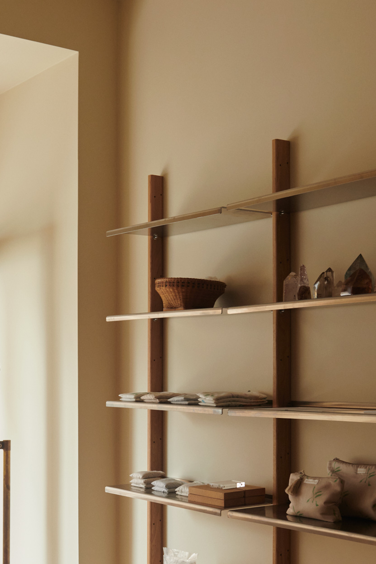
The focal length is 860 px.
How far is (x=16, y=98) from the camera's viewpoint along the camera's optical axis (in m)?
4.37

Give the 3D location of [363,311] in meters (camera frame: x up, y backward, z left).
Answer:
(-0.10, -2.79, -0.56)

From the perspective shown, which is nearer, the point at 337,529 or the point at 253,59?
the point at 337,529

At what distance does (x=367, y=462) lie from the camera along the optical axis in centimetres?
273

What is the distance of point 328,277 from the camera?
2.68 m

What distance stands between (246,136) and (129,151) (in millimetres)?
782

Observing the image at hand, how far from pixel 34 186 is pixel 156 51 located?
869mm

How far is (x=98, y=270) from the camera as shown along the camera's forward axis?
3.87m

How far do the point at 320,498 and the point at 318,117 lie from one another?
1.28 meters

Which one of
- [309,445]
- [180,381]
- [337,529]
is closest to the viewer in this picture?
[337,529]

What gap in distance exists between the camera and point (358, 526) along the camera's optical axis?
2510mm

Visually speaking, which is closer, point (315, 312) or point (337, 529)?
point (337, 529)

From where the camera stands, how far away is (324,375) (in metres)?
2.90

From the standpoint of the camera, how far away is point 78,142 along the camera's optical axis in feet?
12.7

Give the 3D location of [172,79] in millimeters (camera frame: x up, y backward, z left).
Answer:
(835, -3710, 67)

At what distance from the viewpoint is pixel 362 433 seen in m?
2.76

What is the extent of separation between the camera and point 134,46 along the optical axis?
156 inches

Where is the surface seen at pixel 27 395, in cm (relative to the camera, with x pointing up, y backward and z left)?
(-55, -412, 78)

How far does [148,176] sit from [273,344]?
1087mm

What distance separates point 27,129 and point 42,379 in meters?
1.22

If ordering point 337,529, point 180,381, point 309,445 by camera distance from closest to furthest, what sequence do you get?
point 337,529 → point 309,445 → point 180,381

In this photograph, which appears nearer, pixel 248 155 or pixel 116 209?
pixel 248 155

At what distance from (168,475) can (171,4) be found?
6.44ft
